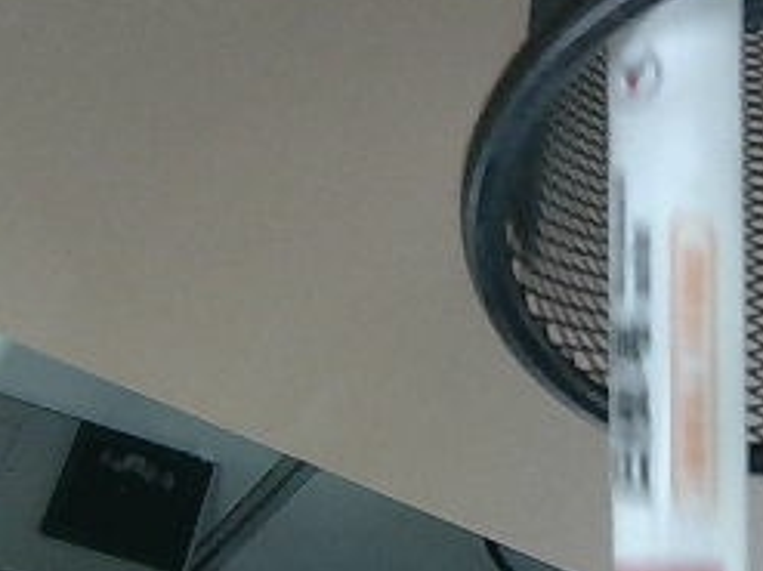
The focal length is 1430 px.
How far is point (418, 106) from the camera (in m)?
0.286
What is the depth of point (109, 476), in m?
1.543
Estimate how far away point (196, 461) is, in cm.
160.3
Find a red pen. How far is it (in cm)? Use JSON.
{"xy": [671, 535], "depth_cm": 13.1}
